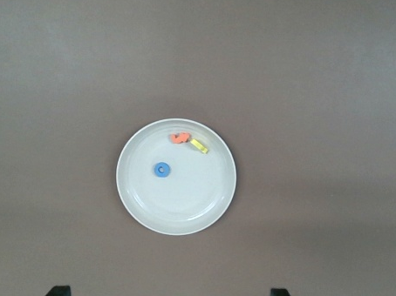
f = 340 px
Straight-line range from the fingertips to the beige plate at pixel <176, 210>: 43 cm.
